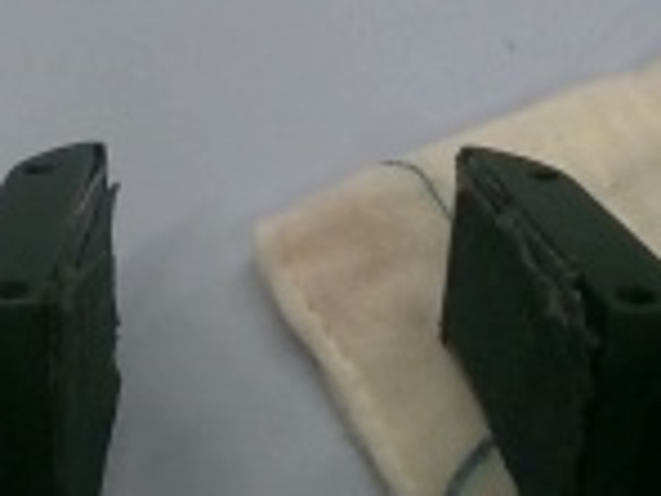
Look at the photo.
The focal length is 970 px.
> what is distance between point (466, 458) and the cloth at (341, 270)
[cm] Leave out the unit.
2.7
